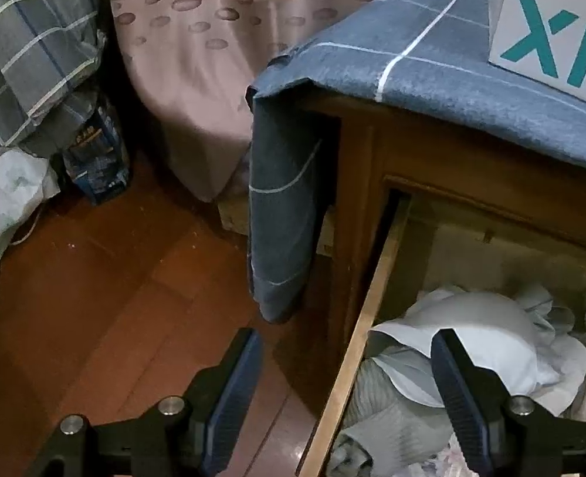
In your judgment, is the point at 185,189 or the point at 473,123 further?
the point at 185,189

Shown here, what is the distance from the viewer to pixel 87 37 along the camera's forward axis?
2.023ft

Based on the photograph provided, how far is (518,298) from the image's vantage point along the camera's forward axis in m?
0.296

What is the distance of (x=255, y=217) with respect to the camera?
23.9cm

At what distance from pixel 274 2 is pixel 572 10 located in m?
0.442

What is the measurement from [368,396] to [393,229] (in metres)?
0.135

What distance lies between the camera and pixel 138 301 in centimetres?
62.7

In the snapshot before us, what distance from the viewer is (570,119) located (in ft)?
0.341

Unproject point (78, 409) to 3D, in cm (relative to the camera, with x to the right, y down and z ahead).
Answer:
(-38.1, 28.7, 49.1)

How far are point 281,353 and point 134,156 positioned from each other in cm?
68.1

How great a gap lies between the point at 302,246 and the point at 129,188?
2.269 ft

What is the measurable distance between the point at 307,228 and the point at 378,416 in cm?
14.8

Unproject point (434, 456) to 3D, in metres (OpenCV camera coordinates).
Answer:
(0.090, 0.149, 0.198)

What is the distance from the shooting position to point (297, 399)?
50.8 cm

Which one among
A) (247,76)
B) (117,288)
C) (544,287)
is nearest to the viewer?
(544,287)

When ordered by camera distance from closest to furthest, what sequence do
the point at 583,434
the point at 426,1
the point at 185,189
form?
the point at 583,434 → the point at 426,1 → the point at 185,189

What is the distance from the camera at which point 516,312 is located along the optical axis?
0.211 meters

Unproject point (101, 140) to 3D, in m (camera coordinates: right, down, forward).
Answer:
(-0.435, -0.214, 0.704)

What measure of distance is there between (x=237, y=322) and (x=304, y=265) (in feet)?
1.030

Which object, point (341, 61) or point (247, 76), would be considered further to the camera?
point (247, 76)

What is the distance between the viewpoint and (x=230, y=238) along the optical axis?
71.1 centimetres

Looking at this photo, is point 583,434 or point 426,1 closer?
point 583,434

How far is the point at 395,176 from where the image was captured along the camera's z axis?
0.216 m
